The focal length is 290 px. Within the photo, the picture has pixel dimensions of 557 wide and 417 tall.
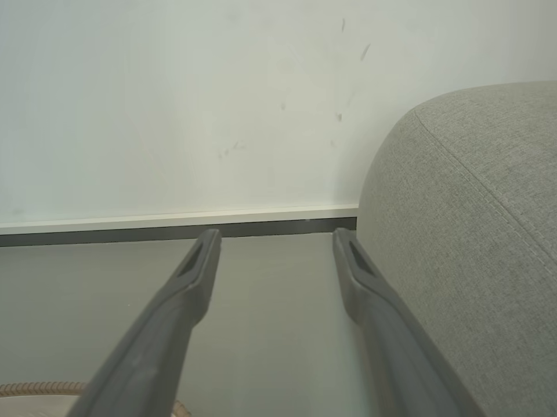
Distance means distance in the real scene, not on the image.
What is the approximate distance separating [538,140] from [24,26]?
0.630m

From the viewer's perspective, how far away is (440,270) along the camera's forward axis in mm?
198

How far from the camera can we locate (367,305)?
76mm

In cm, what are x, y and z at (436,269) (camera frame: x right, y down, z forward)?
(11.6, 4.5, 20.2)

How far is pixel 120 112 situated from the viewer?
0.487 meters

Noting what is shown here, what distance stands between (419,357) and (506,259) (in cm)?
13.7

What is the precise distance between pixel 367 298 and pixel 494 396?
12.8cm

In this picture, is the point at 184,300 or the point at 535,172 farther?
the point at 535,172

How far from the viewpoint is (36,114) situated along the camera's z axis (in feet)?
1.624

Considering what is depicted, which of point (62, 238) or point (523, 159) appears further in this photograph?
point (62, 238)

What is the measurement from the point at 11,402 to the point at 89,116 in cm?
42.4

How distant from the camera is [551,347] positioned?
11.8cm

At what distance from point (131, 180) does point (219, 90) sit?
0.848 feet

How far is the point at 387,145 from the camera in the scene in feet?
1.088

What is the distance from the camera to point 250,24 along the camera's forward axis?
0.405m

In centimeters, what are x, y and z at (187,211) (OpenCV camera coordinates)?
(-19.3, 0.6, 60.7)

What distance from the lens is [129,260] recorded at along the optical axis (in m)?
0.630

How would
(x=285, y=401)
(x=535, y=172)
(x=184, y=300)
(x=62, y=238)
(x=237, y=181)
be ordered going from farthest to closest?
(x=62, y=238) → (x=237, y=181) → (x=285, y=401) → (x=535, y=172) → (x=184, y=300)

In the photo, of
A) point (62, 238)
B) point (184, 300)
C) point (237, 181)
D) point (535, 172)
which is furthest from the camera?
point (62, 238)

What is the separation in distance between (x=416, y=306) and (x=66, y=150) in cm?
62.2

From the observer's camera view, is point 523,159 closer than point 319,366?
Yes

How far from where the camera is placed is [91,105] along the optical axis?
48.1cm

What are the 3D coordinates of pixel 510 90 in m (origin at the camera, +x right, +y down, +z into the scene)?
(0.221, -0.113, 0.267)
